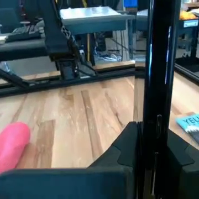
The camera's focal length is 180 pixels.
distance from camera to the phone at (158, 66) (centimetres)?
6.5 centimetres.
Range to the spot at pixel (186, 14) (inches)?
84.1 inches.
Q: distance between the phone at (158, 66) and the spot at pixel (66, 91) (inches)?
20.9 inches.
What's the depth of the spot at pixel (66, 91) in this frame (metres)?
0.582 metres.
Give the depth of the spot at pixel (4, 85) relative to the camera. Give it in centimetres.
63.8 centimetres.
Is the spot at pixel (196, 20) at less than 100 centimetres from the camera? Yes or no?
No.
